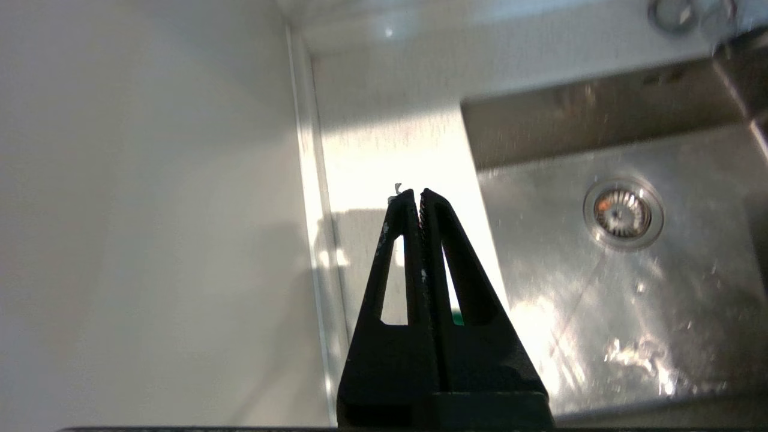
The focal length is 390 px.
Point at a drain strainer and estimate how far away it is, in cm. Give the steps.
Position in the image: (622, 207)
Opposite edges: (584, 214), (662, 214)
Size in pixels = 662 - 584 = 78 px
Real size ≈ 11.5 cm
Distance = focal length · real size / size in pixels = 390 · 11.5 / 78 = 57.5 cm
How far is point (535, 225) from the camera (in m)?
0.597
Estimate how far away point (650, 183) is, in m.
0.586
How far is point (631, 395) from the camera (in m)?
0.522
